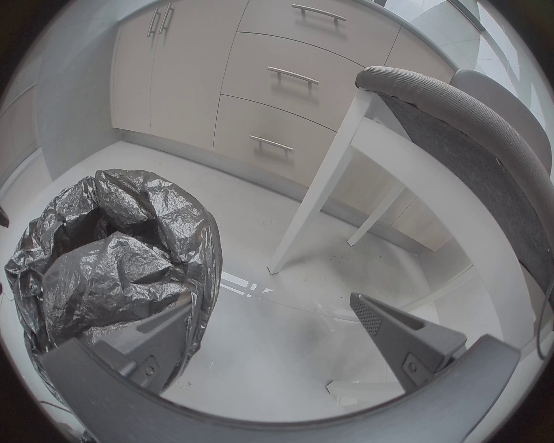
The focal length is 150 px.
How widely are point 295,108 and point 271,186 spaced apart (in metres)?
0.34

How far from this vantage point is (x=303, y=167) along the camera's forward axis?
0.52 m

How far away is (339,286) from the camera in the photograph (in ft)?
1.40

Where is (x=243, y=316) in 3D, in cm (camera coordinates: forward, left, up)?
(29.4, 7.6, -21.3)

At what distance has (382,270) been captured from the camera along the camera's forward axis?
1.762 ft

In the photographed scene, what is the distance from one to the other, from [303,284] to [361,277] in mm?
245

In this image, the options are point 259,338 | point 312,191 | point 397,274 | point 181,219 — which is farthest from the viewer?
point 397,274

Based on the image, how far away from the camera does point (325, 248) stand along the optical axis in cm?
52.6

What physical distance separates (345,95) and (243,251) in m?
0.55

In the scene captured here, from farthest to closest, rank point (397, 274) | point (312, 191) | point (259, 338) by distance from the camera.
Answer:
point (397, 274) → point (259, 338) → point (312, 191)

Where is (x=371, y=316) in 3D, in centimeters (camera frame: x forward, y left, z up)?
(6.3, -5.0, -5.1)

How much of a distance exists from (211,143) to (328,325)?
2.379 feet

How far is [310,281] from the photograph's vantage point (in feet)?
1.35

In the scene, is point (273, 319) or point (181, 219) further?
point (273, 319)

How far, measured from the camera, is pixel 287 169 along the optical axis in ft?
1.77

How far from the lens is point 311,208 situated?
0.773 ft

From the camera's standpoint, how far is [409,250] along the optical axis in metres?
0.72

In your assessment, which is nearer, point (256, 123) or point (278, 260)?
point (278, 260)

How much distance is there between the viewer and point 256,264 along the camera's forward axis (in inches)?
15.63

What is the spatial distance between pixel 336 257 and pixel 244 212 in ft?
1.20

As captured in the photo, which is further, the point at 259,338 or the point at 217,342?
the point at 259,338

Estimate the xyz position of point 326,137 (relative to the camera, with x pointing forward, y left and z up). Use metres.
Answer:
(0.431, -0.160, 0.272)

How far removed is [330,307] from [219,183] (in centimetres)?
60.4
